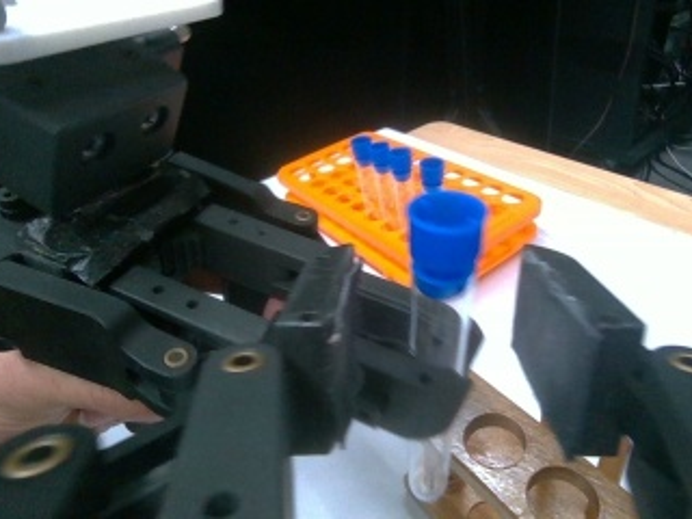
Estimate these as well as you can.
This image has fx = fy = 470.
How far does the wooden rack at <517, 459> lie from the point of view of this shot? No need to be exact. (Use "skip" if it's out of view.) The wooden rack at <517, 459> sits about 17 cm away.
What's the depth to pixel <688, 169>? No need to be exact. That's 152 cm.
